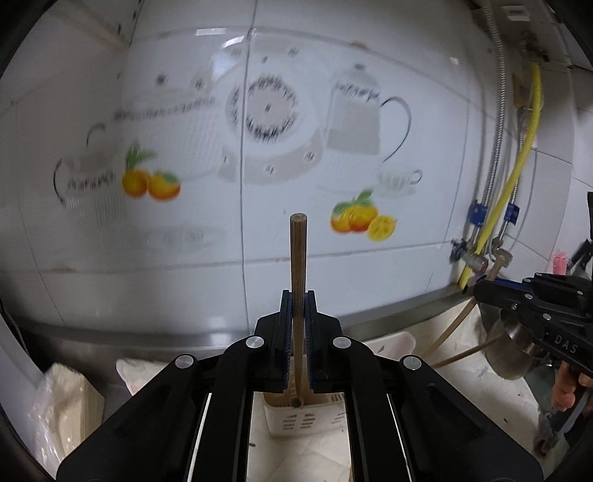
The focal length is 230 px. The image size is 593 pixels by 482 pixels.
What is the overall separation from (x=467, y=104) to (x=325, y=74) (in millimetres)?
249

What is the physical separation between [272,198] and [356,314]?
0.742 feet

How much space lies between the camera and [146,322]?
245 millimetres

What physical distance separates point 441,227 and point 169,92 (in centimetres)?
40.9

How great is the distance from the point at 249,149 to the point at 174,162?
0.240 feet

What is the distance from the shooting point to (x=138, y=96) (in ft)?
0.463

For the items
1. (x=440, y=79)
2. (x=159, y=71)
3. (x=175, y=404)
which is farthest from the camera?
(x=440, y=79)

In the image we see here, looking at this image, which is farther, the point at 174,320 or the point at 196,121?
the point at 174,320

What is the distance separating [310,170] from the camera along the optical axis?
22.5cm

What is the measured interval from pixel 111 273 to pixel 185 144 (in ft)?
0.580

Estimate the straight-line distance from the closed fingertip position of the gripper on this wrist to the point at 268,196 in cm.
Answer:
12.6

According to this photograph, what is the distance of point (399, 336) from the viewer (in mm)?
258

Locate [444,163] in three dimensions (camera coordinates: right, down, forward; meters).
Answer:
(0.212, -0.111, 0.270)

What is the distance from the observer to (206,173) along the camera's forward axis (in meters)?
0.197

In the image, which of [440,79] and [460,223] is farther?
[460,223]

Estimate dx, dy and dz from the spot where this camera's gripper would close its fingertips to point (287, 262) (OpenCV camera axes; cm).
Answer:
(-1.3, -0.8, 13.5)

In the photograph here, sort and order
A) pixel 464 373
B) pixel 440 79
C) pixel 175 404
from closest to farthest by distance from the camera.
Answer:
pixel 175 404
pixel 440 79
pixel 464 373

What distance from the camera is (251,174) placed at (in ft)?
0.691

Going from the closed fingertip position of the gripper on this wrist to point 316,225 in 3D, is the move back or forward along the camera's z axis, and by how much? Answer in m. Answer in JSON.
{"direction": "forward", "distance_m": 0.125}

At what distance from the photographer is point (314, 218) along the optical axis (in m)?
0.251

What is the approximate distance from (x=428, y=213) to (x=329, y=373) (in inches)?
12.15

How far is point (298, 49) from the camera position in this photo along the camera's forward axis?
16.5 cm

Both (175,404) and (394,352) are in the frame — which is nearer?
(175,404)

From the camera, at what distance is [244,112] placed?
0.182 m

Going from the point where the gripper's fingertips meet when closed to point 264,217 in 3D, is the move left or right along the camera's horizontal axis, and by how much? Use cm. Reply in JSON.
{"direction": "left", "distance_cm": 3.5}

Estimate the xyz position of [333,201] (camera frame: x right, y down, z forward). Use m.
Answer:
(0.038, -0.042, 0.248)

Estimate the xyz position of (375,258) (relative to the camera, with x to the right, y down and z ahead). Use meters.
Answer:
(0.108, 0.026, 0.305)
